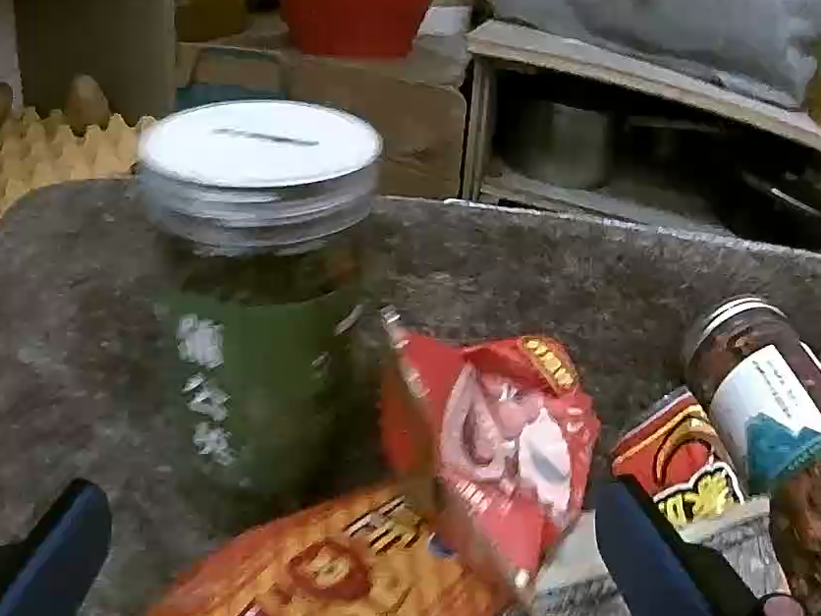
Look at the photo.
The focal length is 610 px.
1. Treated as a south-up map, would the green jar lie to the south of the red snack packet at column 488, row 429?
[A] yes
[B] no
A
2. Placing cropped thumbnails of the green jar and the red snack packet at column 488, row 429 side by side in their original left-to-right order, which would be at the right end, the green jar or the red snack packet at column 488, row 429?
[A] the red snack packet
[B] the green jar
A
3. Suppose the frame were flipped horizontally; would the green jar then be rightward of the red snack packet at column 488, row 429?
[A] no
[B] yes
B
